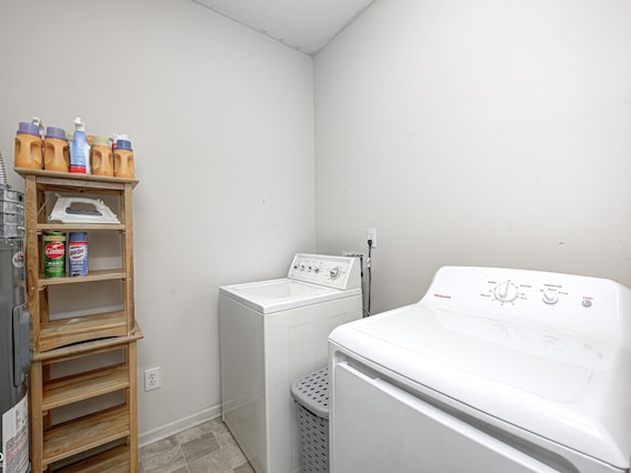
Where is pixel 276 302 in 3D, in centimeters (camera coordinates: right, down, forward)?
(-18, 30, 131)

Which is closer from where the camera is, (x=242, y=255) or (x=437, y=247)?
(x=437, y=247)

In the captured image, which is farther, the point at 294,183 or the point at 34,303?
the point at 294,183

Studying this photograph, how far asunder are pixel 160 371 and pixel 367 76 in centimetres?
213

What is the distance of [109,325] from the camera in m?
1.27

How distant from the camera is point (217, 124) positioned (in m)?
1.82

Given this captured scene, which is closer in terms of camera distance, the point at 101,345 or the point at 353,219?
the point at 101,345

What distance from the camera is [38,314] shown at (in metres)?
1.13

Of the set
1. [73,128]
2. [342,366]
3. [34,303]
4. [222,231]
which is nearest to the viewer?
[342,366]

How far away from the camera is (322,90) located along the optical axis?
215cm

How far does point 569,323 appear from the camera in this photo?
0.78 metres

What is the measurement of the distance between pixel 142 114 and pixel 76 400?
4.51ft

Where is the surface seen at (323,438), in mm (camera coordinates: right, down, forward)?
(36, 788, 1112)

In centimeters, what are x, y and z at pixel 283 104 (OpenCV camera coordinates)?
(-23, -97, 210)

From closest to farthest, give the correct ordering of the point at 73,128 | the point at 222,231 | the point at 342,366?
the point at 342,366
the point at 73,128
the point at 222,231

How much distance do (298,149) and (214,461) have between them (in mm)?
1978

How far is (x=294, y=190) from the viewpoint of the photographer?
7.08 ft

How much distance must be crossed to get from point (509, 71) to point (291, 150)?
141 cm

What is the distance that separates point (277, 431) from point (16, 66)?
2.00 metres

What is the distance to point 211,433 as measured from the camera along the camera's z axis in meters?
1.68

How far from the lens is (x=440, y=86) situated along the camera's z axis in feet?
4.44

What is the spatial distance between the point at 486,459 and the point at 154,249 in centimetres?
168

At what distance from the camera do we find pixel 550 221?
3.30ft
